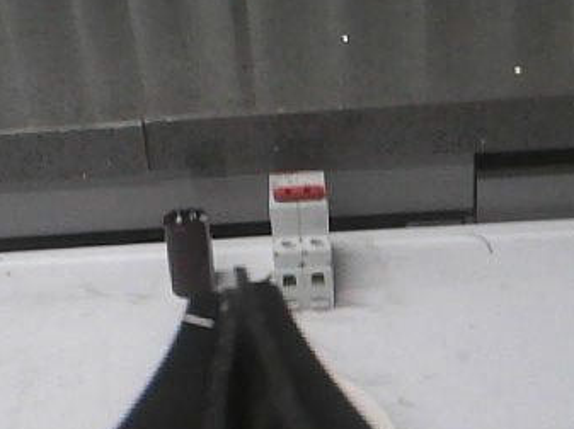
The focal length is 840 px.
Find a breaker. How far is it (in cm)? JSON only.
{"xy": [298, 193], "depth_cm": 51.3}
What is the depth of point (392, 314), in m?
0.509
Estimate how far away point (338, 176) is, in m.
0.588
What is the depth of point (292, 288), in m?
0.514
